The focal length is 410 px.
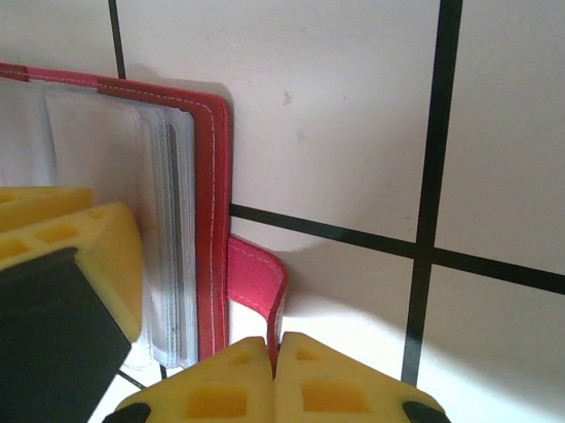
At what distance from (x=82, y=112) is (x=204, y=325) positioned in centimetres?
8.2

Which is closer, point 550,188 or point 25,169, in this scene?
point 550,188

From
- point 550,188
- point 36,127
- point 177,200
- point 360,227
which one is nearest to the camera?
point 550,188

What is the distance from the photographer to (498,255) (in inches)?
3.24

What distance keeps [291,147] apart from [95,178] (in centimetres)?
7.4

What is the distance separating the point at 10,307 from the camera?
0.080m

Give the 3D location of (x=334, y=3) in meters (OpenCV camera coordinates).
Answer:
(0.011, -0.044, 0.085)

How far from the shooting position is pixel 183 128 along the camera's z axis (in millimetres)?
111

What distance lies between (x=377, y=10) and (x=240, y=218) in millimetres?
64

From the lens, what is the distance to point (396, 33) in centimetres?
8.1

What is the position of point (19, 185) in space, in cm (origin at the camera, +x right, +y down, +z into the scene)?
(-12.0, -1.2, 17.9)

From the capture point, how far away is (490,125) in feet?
0.251

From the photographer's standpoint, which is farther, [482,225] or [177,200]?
[177,200]

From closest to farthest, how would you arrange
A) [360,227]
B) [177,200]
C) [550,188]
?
[550,188], [360,227], [177,200]

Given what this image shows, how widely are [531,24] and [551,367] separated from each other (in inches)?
2.57

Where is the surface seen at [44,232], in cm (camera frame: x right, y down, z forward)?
(-6.2, 0.6, 10.3)

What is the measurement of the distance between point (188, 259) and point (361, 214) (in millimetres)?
58

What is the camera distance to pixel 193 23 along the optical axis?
4.22 inches

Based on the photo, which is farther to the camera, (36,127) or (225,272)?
(36,127)

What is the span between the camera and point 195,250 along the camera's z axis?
0.125 m

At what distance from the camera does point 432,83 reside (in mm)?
80

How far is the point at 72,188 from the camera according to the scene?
0.432 feet

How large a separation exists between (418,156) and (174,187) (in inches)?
2.70
